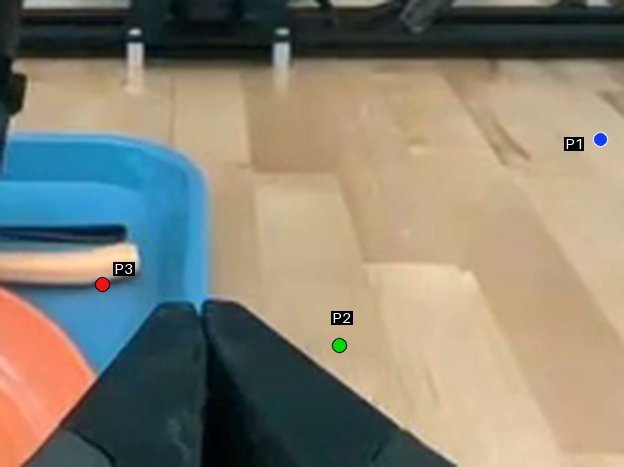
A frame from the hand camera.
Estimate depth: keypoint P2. 430 mm
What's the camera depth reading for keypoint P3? 452 mm
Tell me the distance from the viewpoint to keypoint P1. 665 mm
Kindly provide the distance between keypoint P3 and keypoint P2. 110 mm
